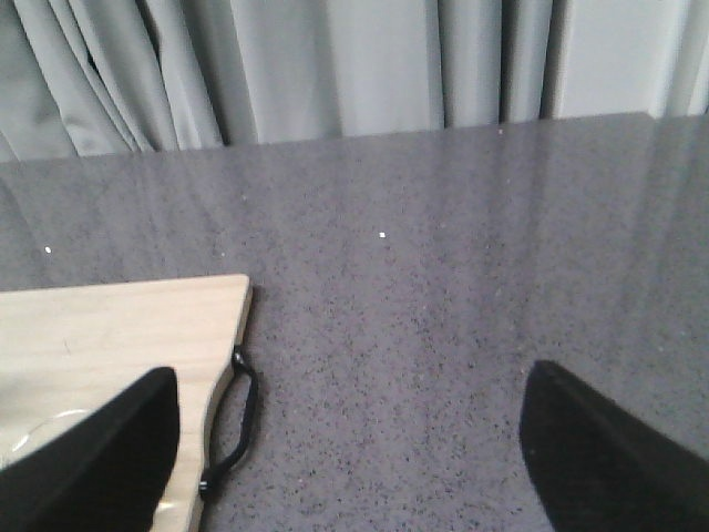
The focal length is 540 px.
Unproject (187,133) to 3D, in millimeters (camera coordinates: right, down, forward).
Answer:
(-227, -161, 724)

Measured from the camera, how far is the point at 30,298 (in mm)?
457

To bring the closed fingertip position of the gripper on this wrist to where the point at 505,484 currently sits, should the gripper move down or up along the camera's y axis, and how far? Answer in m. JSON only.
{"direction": "down", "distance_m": 0.097}

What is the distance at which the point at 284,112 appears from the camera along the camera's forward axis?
70.3cm

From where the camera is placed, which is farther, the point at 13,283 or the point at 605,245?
the point at 13,283

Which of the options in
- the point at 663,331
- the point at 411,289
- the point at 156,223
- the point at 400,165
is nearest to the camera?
the point at 663,331

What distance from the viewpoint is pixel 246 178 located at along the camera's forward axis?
641 millimetres

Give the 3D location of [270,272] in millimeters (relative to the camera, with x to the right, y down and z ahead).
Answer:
(-79, 16, 488)

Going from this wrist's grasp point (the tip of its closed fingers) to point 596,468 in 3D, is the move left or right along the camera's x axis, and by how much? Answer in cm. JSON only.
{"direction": "right", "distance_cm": 3.8}

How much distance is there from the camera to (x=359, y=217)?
550 mm

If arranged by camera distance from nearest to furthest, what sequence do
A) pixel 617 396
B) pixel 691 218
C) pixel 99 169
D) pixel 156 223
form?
pixel 617 396, pixel 691 218, pixel 156 223, pixel 99 169

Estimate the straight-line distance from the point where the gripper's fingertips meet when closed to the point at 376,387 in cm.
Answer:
25.9

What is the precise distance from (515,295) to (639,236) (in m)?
0.14

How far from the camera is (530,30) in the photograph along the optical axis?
25.49 inches

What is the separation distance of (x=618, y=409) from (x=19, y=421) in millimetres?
377

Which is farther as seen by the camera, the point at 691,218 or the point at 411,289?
the point at 691,218

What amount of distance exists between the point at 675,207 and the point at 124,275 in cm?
51.6

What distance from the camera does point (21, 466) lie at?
0.08 metres

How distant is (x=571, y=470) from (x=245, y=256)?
1.443 ft

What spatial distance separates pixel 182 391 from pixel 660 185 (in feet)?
1.59

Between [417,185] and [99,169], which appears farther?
[99,169]

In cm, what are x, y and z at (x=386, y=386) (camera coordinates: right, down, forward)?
(1.9, 9.0, 37.0)

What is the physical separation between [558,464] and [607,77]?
27.15 inches

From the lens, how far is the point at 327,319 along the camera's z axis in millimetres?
429

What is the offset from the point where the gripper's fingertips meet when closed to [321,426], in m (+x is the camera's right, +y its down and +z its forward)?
(-0.024, 0.078, 0.231)

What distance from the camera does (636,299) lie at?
0.42 metres

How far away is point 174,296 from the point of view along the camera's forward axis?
0.44 metres
